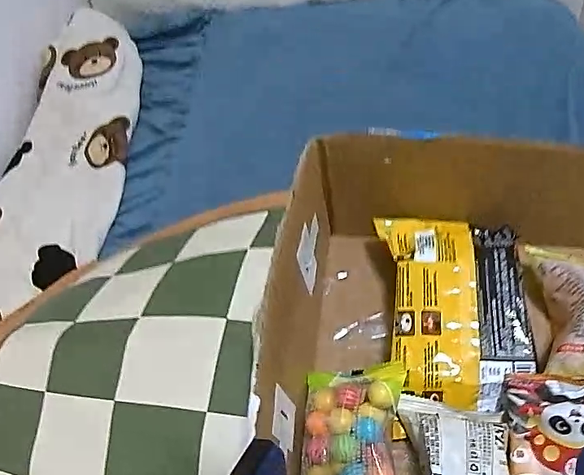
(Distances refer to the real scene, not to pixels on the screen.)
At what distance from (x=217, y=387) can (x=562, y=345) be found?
239mm

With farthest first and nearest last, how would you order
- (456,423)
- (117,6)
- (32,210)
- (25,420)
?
(117,6), (32,210), (25,420), (456,423)

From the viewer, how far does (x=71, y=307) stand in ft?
1.483

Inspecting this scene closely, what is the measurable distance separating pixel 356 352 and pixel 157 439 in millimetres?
158

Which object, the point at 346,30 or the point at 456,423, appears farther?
the point at 346,30

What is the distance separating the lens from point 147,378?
0.356 meters

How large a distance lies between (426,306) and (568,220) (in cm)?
14.5

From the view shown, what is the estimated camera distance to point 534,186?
0.338 m

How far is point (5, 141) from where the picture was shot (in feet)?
3.666

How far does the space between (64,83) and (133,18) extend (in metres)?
0.398

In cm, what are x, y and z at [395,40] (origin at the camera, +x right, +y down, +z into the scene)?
(23.1, -49.4, 116.6)

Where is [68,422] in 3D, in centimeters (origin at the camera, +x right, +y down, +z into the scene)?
(-18.9, 13.7, 36.1)

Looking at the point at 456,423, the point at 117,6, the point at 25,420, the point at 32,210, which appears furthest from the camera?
the point at 117,6

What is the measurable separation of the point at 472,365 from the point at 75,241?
0.880 meters

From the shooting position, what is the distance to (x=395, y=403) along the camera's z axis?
0.286 meters

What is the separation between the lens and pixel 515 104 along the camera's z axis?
0.940m

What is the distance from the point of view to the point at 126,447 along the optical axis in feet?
1.094

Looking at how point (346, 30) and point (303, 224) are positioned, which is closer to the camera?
point (303, 224)

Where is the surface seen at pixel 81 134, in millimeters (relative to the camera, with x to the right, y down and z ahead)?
(-518, -256, 1130)

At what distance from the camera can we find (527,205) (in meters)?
0.352

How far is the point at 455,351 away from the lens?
0.301 metres

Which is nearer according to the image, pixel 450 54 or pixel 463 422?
pixel 463 422

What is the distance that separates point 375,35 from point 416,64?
0.569 feet
